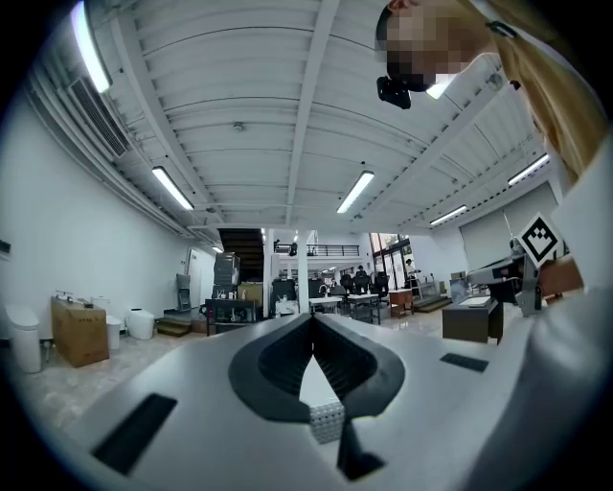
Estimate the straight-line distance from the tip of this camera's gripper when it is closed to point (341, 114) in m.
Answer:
1.903

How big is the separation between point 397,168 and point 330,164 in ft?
3.699

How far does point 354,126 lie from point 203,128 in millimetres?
1801

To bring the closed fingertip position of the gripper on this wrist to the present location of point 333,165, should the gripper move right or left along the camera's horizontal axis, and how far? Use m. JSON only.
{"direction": "right", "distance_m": 0.354}

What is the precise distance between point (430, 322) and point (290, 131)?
4390 millimetres

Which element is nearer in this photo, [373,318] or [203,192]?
[203,192]

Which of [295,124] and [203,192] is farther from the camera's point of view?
[203,192]

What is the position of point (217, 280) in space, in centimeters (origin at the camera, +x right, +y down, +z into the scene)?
(-219.8, 89.2, 306.3)

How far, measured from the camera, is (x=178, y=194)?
1777 mm

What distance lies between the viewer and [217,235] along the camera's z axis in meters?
3.795

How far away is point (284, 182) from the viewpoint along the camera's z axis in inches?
92.84

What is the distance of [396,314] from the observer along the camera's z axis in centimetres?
344.1

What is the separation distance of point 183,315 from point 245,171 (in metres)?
3.760

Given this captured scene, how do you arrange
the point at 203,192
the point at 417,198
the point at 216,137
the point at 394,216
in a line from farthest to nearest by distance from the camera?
the point at 394,216 → the point at 417,198 → the point at 203,192 → the point at 216,137

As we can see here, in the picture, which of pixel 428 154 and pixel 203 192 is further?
pixel 203 192

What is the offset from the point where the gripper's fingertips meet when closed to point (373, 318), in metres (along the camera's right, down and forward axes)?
(1.647, 1.935, 3.265)

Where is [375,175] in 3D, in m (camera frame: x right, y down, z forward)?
(1.127, -1.168, 2.220)

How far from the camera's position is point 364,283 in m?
3.971

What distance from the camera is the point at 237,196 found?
2581mm

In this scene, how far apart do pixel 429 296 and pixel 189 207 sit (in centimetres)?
712.6

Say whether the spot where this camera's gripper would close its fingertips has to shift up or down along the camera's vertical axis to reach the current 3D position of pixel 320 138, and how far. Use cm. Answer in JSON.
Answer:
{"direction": "up", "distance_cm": 136.7}

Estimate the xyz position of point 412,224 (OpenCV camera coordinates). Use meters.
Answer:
(3.378, -0.606, 4.186)

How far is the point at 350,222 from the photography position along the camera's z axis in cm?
400.9

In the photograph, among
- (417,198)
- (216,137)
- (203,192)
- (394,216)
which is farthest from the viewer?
(394,216)

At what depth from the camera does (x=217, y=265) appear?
317.0 cm

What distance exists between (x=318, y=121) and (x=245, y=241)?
3561 mm

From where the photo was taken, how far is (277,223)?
3.585m
